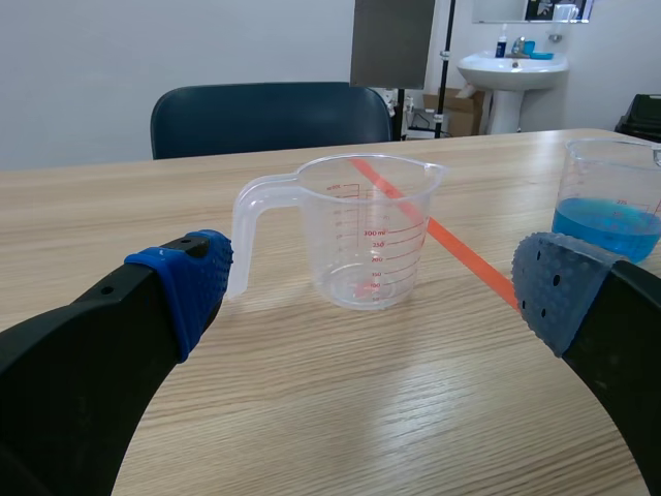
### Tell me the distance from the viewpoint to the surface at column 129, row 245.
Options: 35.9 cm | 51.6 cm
35.9 cm

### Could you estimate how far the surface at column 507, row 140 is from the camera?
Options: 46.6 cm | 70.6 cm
70.6 cm

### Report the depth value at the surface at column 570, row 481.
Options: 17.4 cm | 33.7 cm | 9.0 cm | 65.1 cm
17.4 cm

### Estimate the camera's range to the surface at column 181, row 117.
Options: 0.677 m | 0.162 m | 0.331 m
0.677 m

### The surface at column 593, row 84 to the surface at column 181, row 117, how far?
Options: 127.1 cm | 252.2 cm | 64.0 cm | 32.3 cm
252.2 cm

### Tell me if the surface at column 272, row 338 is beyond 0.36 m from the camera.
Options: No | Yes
No

